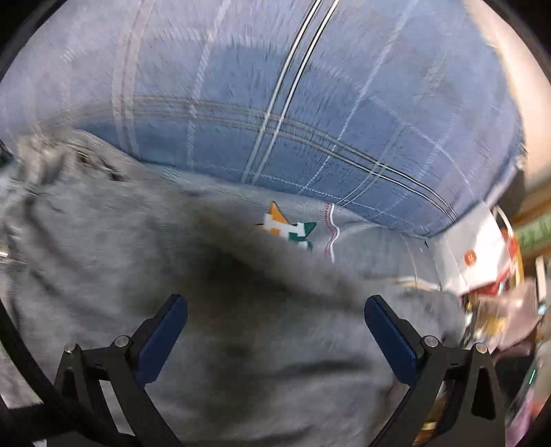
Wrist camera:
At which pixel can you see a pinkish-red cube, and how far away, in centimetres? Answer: I can't see the pinkish-red cube here.
Report the depth value at the grey washed-denim pants at column 138, row 261. Roughly is fine. Answer: approximately 17 cm
